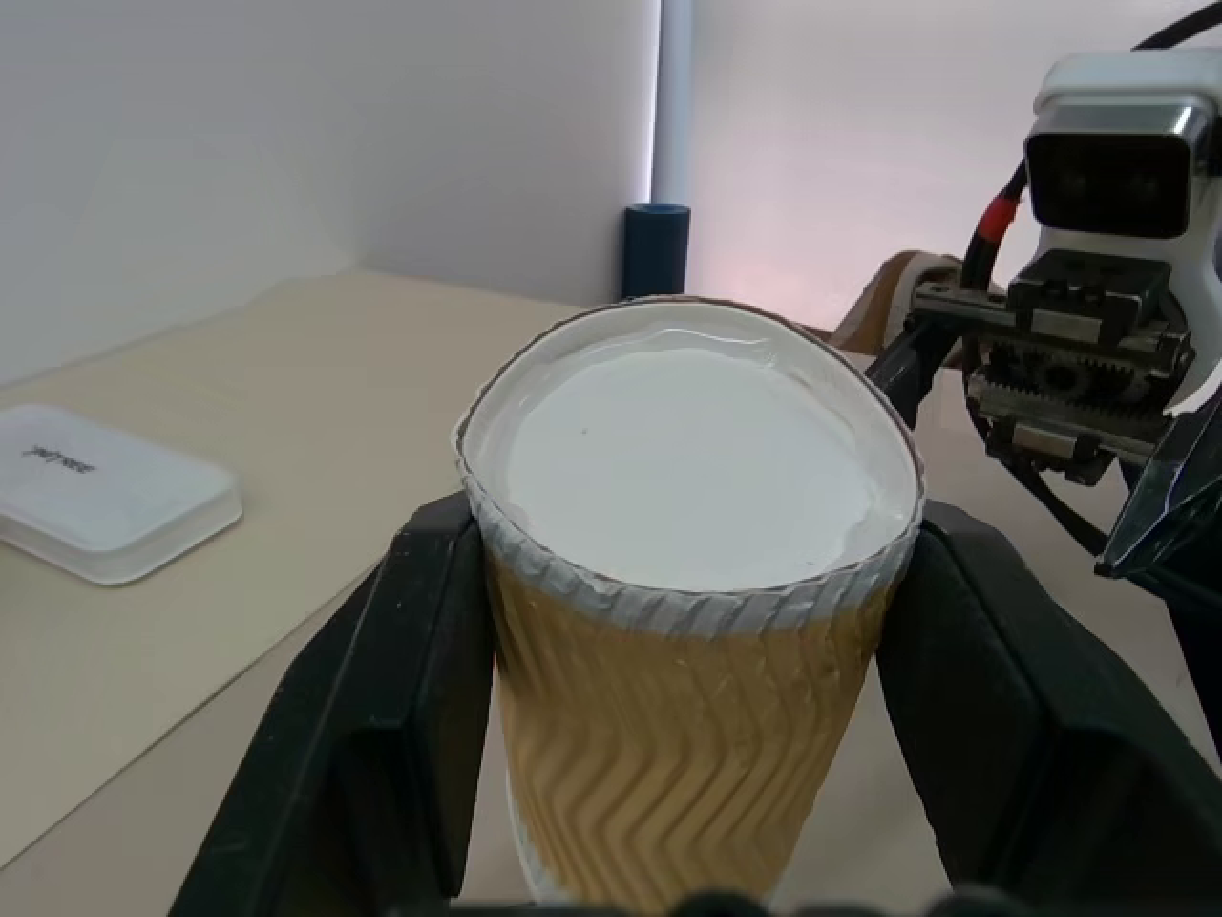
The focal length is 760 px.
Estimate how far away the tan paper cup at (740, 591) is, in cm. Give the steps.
Real size ≈ 4.4 cm
Opposite edges: (499, 629), (903, 567)
Size in pixels = √((903 − 499)² + (629 − 567)²) = 409 px
Depth = focal length × real size ÷ size in pixels = 760 × 4.4 ÷ 409 = 8.2 cm
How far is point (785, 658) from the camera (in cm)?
7.5
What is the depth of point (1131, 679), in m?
0.062
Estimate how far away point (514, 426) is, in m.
0.095
